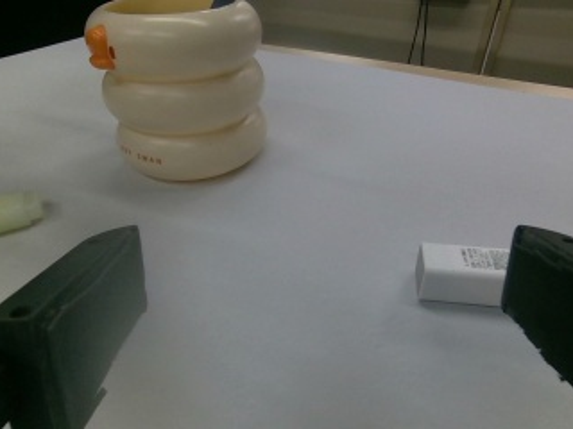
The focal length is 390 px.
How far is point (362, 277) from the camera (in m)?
0.183
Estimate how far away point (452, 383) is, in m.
0.141
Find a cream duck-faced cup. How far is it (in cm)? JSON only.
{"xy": [172, 47], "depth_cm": 19.7}
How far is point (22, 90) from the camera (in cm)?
39.7
